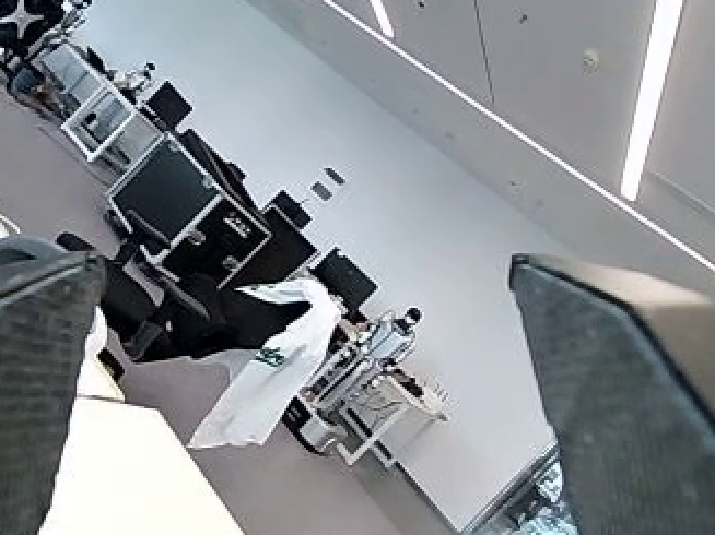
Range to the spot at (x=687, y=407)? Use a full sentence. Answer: Seen from the camera, the spot at (x=687, y=407) lies at a depth of 6.2 centimetres.
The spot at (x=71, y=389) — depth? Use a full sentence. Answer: Seen from the camera, the spot at (x=71, y=389) lies at a depth of 8.7 centimetres.
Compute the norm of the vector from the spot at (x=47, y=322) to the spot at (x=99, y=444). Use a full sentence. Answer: In the real scene, the spot at (x=47, y=322) and the spot at (x=99, y=444) are separated by 72.1 centimetres, point to point.
